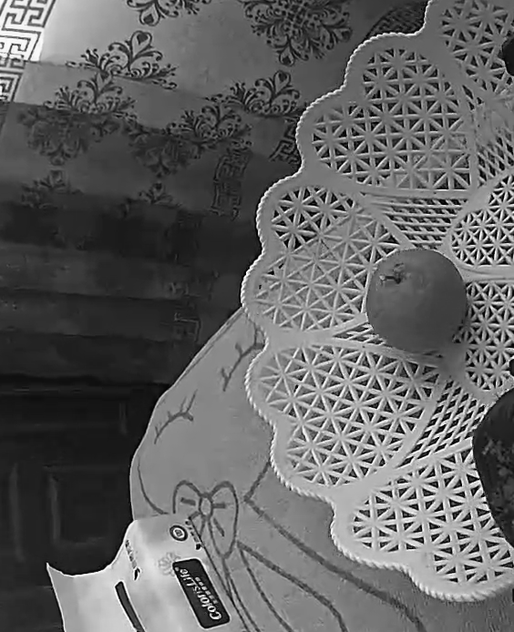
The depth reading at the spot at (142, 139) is eighty-two centimetres.
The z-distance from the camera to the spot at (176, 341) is ninety-five centimetres.
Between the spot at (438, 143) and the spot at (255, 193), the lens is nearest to the spot at (438, 143).
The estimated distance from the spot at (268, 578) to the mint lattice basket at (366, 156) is twenty-two centimetres.
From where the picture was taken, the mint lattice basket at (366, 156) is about twenty-four centimetres away.
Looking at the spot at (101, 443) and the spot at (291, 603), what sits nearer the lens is the spot at (291, 603).
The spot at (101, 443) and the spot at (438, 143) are one hundred eleven centimetres apart.
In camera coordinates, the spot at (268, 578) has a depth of twenty-nine centimetres.
